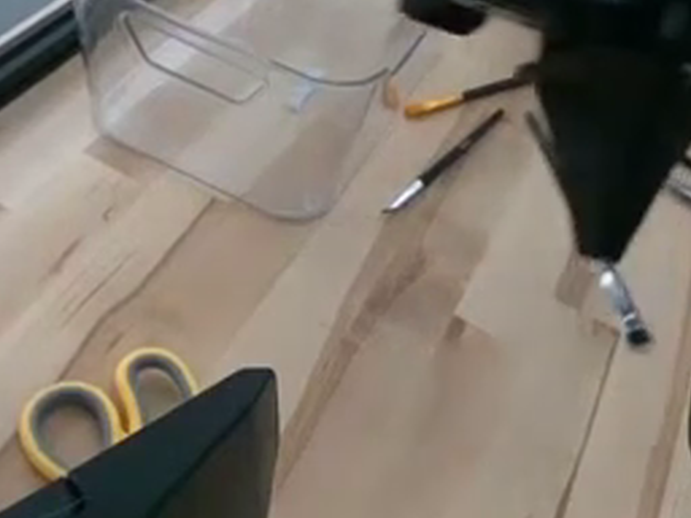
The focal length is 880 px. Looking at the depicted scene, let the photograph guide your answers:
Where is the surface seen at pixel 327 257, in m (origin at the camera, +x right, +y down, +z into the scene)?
(-0.008, -0.001, 0.469)

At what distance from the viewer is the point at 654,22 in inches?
11.70

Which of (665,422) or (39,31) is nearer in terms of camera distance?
(665,422)

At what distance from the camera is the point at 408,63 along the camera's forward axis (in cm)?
59.4

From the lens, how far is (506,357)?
1.470ft

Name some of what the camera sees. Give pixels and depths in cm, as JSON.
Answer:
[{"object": "paintbrush", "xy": [622, 306], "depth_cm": 48.6}, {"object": "wooden table", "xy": [433, 433], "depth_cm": 41.1}]

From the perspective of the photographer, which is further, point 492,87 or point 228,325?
point 492,87

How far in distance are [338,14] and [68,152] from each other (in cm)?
22.7

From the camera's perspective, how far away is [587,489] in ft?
1.331

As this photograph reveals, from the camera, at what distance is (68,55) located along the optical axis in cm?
52.7

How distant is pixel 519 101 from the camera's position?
59.4cm

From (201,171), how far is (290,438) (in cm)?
16.2

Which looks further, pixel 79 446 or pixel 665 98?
pixel 79 446

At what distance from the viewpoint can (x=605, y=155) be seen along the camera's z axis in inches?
12.26

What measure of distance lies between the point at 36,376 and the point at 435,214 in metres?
0.233

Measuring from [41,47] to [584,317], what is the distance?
34.0 cm

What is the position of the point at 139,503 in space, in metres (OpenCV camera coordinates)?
(-0.016, 0.019, 0.071)

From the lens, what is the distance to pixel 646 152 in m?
0.311
